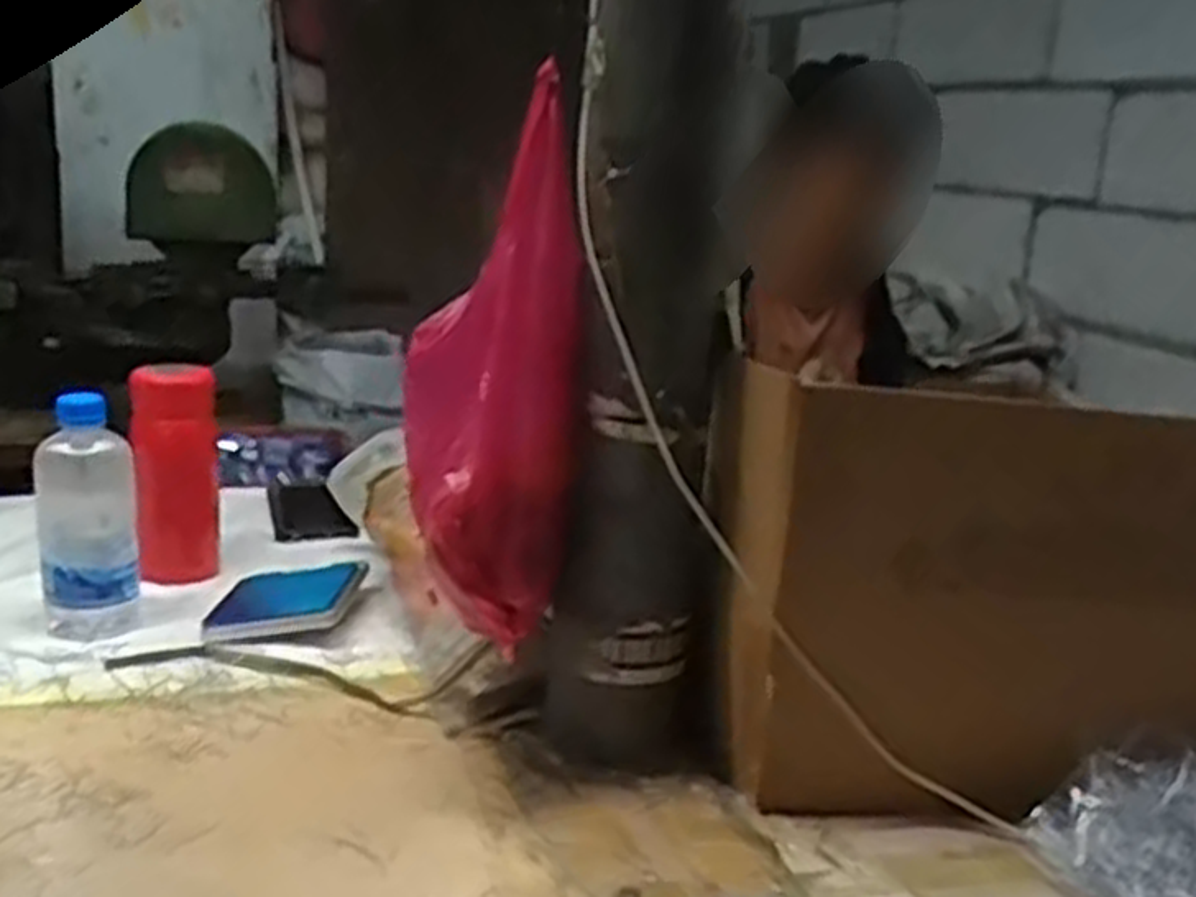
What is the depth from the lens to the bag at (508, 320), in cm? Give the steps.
Edges: (546, 60), (508, 656)
Physical size across the line of sight ≈ 33.7 cm
Size in pixels = √((546 - 508)² + (656 - 60)²) = 597 px
Focal length ≈ 1230 px
Depth = focal length × physical size / size in pixels = 1230 × 33.7 / 597 = 69.4 cm
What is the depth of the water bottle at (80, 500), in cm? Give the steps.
Edges: (77, 390), (94, 640)
Physical size across the line of sight ≈ 18.2 cm
Size in pixels = √((94 - 77)² + (640 - 390)²) = 251 px
Depth = focal length × physical size / size in pixels = 1230 × 18.2 / 251 = 89.2 cm
